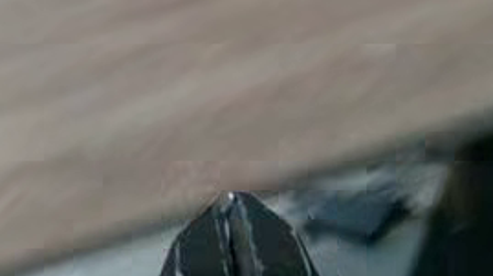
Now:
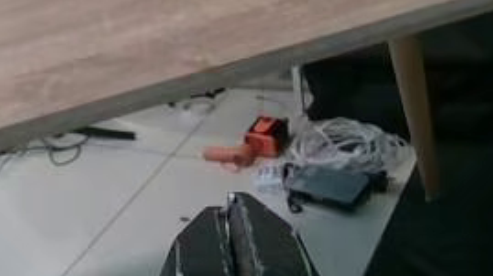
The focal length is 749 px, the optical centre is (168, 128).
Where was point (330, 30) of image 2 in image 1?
[409, 124]
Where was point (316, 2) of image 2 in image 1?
[377, 72]
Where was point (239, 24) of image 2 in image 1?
[270, 106]
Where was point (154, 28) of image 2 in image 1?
[151, 105]
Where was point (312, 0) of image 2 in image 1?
[371, 68]
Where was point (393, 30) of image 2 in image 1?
out of view
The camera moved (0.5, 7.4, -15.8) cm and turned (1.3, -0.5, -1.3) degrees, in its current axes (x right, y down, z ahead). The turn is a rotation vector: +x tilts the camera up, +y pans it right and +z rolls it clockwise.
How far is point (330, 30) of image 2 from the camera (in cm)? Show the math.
In image 1: (409, 124)
Lens distortion: small
Corrected for the turn = (409, 124) rotated by (-1.3, 0.5, 1.3) degrees = (416, 147)
Disparity in y = 147 - 30 = 117 px
Pixels from centre = 147 - 128 = 19 px
Depth = (focal length · move down - pixels from centre · move ahead) / disparity = (749 · 7.4 - 19 · (-15.8)) / 117 = (5542.6 - (-300.2)) / 117 = 5842.8 / 117 = 49.9 cm
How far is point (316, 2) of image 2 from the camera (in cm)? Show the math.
In image 1: (377, 72)
Lens distortion: small
Corrected for the turn = (377, 72) rotated by (-1.3, 0.5, 1.3) degrees = (385, 94)
Disparity in y = 94 - 2 = 92 px
Pixels from centre = 94 - 128 = -34 px
Depth = (focal length · move down - pixels from centre · move ahead) / disparity = (749 · 7.4 - (-34) · (-15.8)) / 92 = (5542.6 - 537.2) / 92 = 5005.4 / 92 = 54.4 cm
